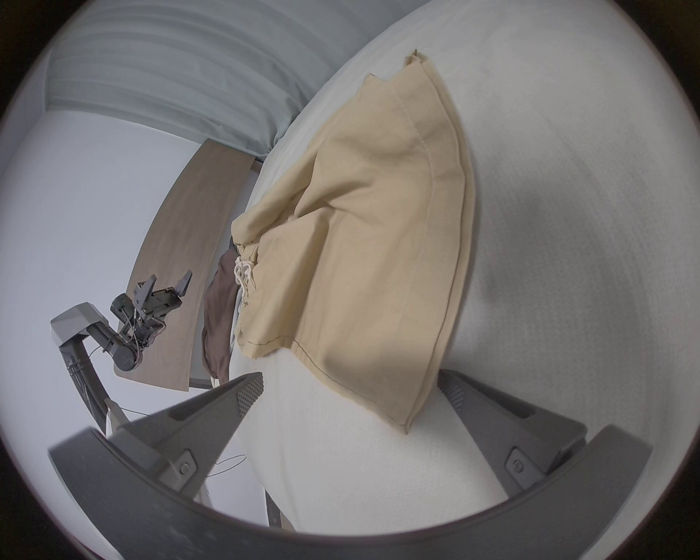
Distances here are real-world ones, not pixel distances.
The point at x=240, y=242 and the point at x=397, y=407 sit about 375 mm from each other.
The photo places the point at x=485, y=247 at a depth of 72 mm.
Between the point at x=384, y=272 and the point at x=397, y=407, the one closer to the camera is the point at x=397, y=407.
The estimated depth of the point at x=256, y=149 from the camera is 1080 mm.
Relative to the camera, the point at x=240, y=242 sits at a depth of 336 mm.
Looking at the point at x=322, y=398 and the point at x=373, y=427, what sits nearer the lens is the point at x=373, y=427.
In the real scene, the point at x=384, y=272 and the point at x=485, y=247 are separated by 57 mm, point to point.
